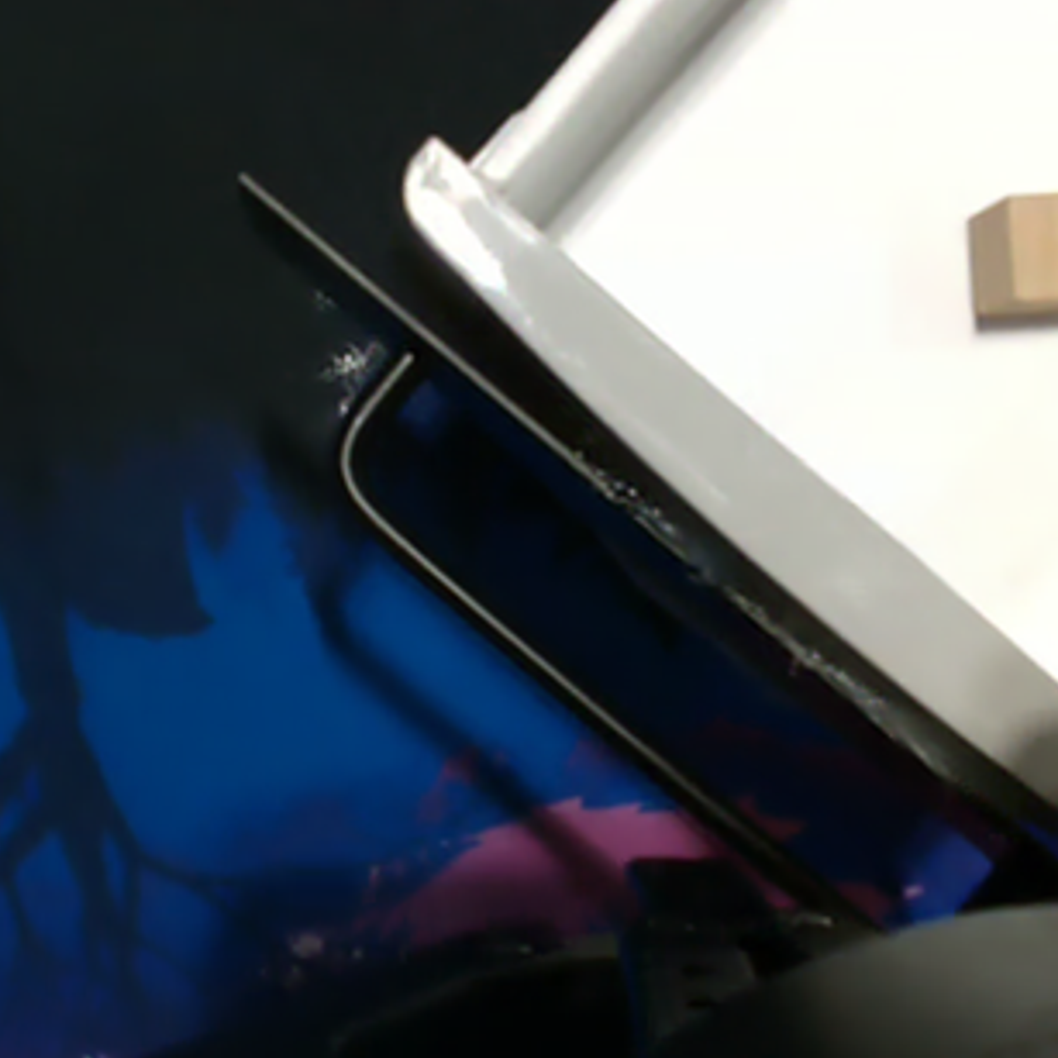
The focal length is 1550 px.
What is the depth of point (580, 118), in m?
0.24
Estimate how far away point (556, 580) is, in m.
0.40
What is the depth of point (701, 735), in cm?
40.0
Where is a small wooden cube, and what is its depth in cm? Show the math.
Pixel: (1042, 236)
Edge pixels: (1038, 194), (1047, 315)
Apparent size = √((1047 − 1038)² + (315 − 194)²) = 121 px
Real size ≈ 2.2 cm
Distance = focal length × real size / apparent size = 1550 × 2.2 / 121 = 28.2 cm
